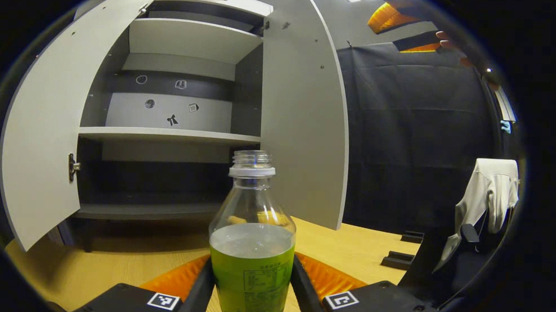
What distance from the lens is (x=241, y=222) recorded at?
99mm

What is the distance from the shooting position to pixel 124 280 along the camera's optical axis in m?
0.151

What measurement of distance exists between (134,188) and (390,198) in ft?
4.636

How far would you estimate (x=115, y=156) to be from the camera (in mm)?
404

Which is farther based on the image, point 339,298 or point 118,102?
point 118,102

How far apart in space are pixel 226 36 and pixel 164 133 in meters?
0.492

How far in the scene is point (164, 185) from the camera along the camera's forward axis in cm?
50.8

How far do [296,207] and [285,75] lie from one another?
0.369 m

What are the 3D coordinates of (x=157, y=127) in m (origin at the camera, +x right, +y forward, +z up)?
(-0.421, 0.534, 0.128)

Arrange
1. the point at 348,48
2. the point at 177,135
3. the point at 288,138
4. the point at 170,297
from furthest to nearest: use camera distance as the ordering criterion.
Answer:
the point at 348,48
the point at 288,138
the point at 177,135
the point at 170,297

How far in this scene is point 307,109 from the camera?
1.203 feet

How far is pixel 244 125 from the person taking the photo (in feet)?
1.964

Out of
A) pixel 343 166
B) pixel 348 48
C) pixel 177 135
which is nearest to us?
pixel 343 166

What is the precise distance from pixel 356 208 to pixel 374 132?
0.667 meters

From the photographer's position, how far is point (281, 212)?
4.46 inches

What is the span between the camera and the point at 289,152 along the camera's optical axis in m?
0.404

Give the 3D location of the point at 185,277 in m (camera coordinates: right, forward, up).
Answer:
(-0.057, 0.080, -0.090)

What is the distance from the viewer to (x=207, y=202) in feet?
1.379

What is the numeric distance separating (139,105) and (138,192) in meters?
0.359

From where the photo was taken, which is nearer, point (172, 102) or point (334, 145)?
point (334, 145)

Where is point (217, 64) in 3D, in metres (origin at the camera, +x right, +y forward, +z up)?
(-0.247, 0.678, 0.475)

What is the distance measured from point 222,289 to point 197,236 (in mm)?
404

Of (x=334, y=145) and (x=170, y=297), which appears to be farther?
(x=334, y=145)
